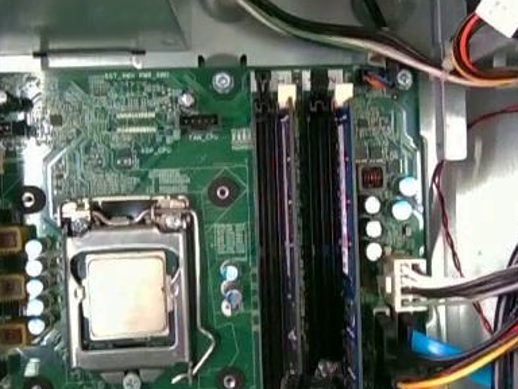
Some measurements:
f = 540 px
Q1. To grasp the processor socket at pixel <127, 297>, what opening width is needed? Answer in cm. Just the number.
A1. 4.9

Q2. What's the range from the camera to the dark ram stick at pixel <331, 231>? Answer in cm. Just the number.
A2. 20.5

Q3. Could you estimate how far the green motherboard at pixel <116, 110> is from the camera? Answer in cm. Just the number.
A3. 20.9

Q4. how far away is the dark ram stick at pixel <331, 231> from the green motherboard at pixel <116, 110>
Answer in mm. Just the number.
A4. 96

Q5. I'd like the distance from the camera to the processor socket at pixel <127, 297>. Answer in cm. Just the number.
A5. 20.3

